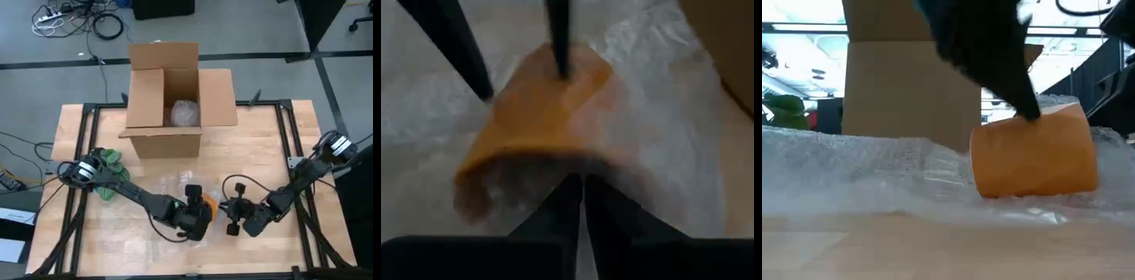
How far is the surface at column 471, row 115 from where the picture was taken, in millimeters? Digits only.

204

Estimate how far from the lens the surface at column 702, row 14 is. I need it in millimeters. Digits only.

297

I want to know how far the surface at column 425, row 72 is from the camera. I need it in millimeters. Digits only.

231

